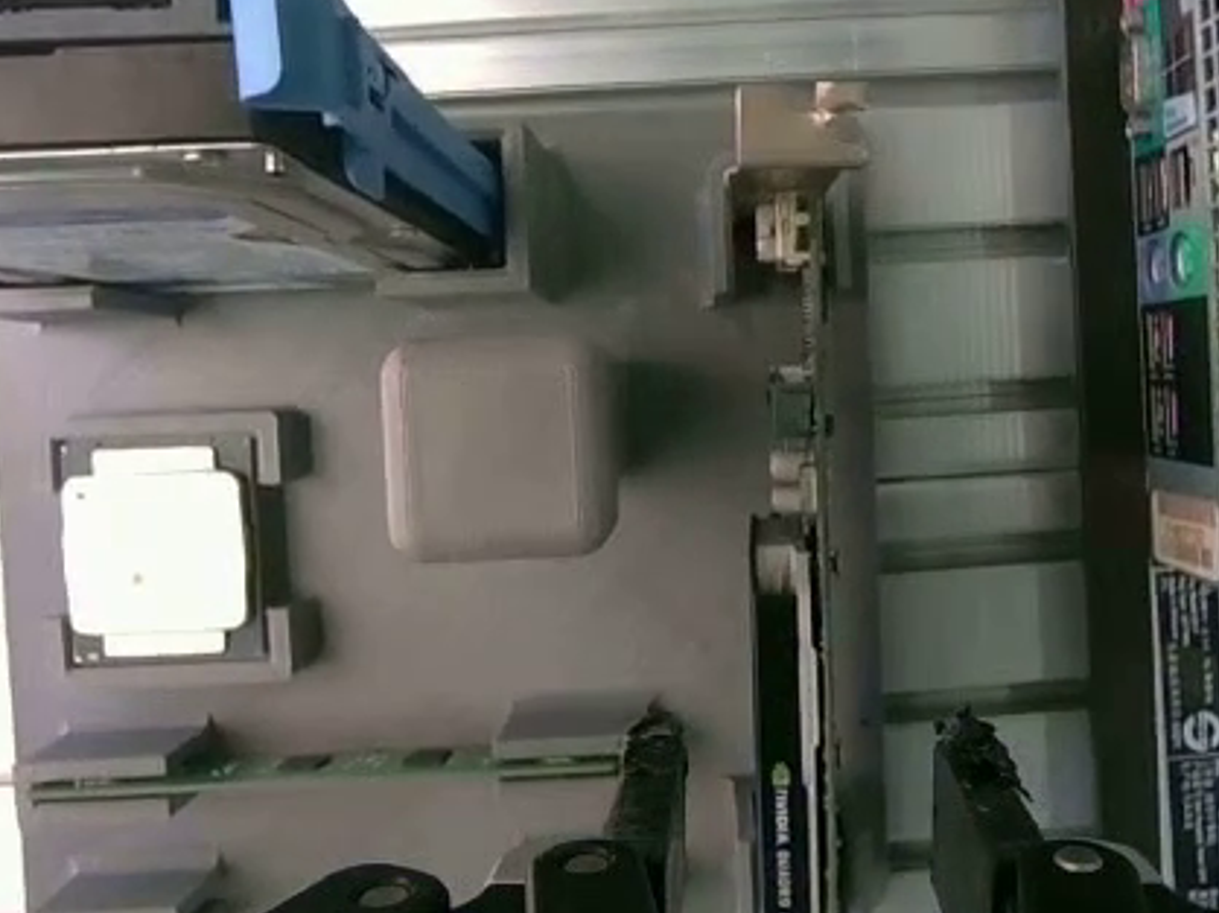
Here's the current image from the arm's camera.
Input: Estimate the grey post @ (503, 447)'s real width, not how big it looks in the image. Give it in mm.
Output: 30 mm.
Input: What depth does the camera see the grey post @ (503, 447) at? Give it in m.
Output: 0.147 m.
